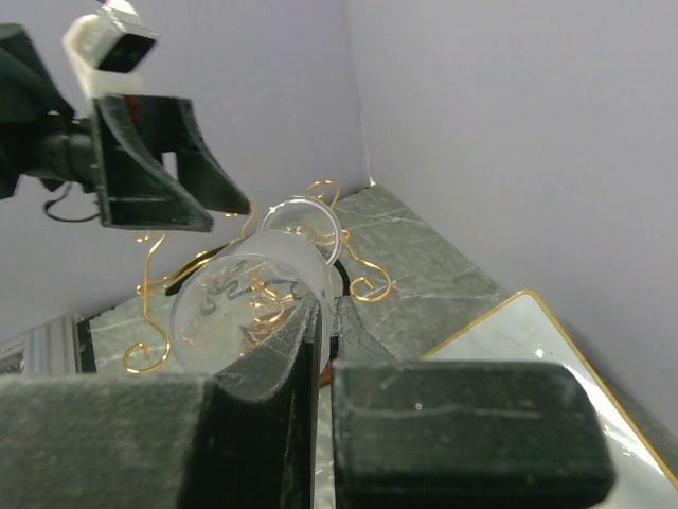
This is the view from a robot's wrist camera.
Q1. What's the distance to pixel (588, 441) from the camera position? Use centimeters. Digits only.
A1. 3.1

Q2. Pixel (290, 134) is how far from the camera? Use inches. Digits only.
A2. 34.2

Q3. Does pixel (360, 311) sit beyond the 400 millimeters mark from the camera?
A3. yes

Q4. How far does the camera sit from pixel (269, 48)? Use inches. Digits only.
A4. 29.3

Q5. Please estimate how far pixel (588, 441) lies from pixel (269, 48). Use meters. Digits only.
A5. 0.823

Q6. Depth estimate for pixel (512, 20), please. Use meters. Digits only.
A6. 0.493

